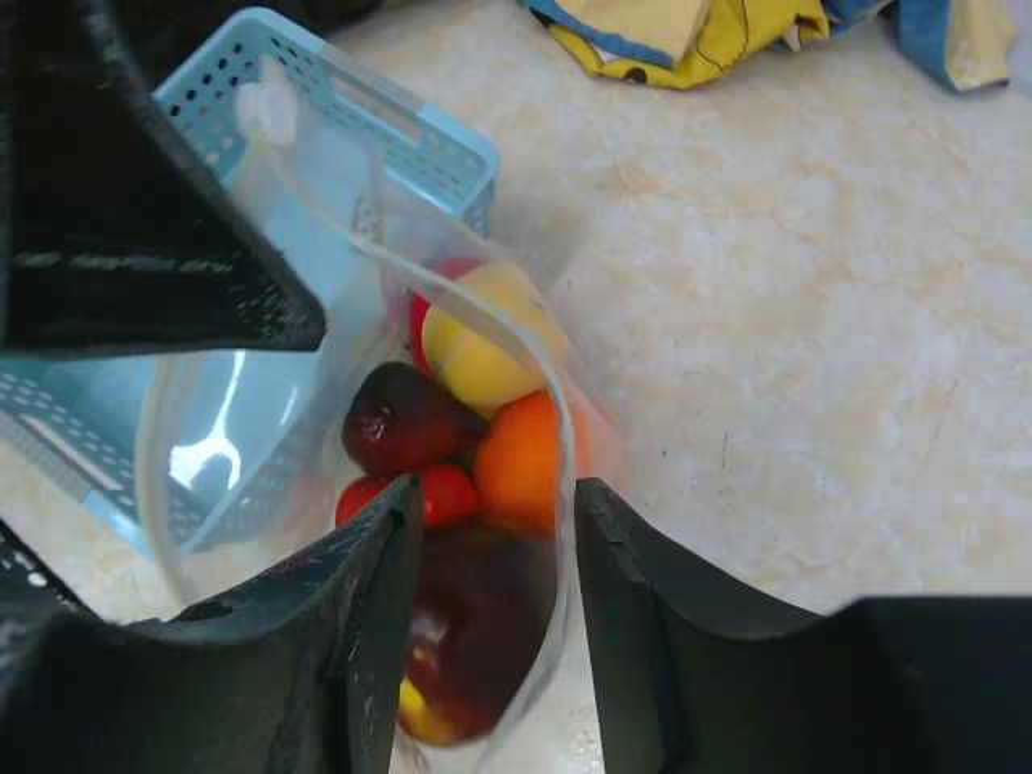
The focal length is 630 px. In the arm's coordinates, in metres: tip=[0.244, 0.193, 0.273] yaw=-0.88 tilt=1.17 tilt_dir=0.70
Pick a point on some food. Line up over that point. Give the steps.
Food: pixel (486, 592)
Where the gripper would land: (506, 525)
Gap right in the image ≈ -0.005 m
Gap up in the image ≈ -0.027 m
Image right, in the arm's axes = (cos(yaw), sin(yaw)) = (cos(-0.88), sin(-0.88)) = (0.637, -0.771)
Image up, in the arm's axes = (-sin(yaw), cos(yaw)) = (0.771, 0.637)
Move = gap right * image right + gap up * image up = -0.005 * (0.637, -0.771) + (-0.027) * (0.771, 0.637) = (-0.024, -0.013) m
Goal = tip + move = (0.244, 0.193) + (-0.024, -0.013) = (0.220, 0.180) m
Length of the move = sqrt((-0.024)^2 + (-0.013)^2) = 0.027 m
Lined up before moving (within 0.02 m)? 0.027 >= 0.02, so no
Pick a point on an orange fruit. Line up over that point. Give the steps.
Orange fruit: pixel (518, 458)
Where the gripper would land: (506, 525)
Gap right in the image ≈ 0.005 m
Gap up in the image ≈ 0.027 m
Image right, in the arm's axes = (cos(yaw), sin(yaw)) = (cos(-0.88), sin(-0.88)) = (0.637, -0.771)
Image up, in the arm's axes = (-sin(yaw), cos(yaw)) = (0.771, 0.637)
Move = gap right * image right + gap up * image up = 0.005 * (0.637, -0.771) + 0.027 * (0.771, 0.637) = (0.024, 0.013) m
Goal = tip + move = (0.244, 0.193) + (0.024, 0.013) = (0.268, 0.206) m
Length of the move = sqrt(0.024^2 + 0.013^2) = 0.027 m
Lined up before moving (within 0.02 m)? 0.027 >= 0.02, so no
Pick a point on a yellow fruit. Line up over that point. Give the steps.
Yellow fruit: pixel (474, 370)
Where the gripper would land: (506, 525)
Gap right in the image ≈ -0.014 m
Gap up in the image ≈ 0.063 m
Image right, in the arm's axes = (cos(yaw), sin(yaw)) = (cos(-0.88), sin(-0.88)) = (0.637, -0.771)
Image up, in the arm's axes = (-sin(yaw), cos(yaw)) = (0.771, 0.637)
Move = gap right * image right + gap up * image up = -0.014 * (0.637, -0.771) + 0.063 * (0.771, 0.637) = (0.040, 0.051) m
Goal = tip + move = (0.244, 0.193) + (0.040, 0.051) = (0.284, 0.244) m
Length of the move = sqrt(0.040^2 + 0.051^2) = 0.065 m
Lined up before moving (within 0.02 m)? 0.065 >= 0.02, so no
